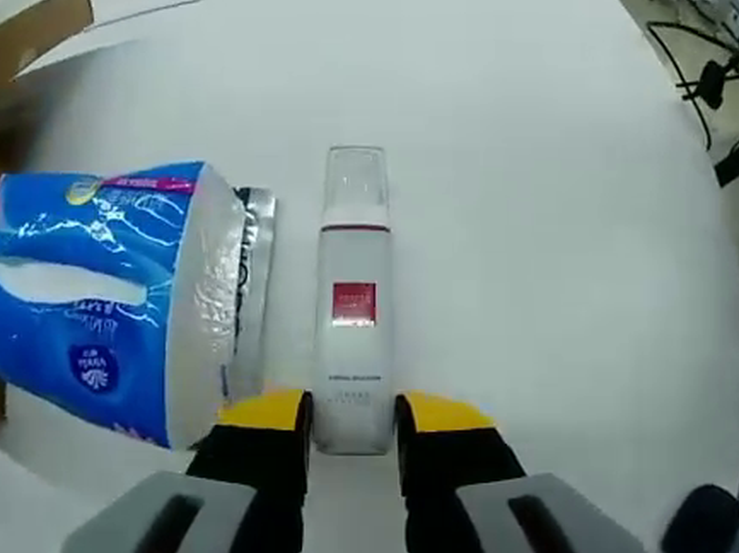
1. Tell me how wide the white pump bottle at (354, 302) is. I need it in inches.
1 in
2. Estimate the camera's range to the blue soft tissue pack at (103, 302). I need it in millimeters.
92 mm
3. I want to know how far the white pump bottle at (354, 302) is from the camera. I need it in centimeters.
13 cm
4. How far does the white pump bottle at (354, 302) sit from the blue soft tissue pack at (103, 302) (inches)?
3 in
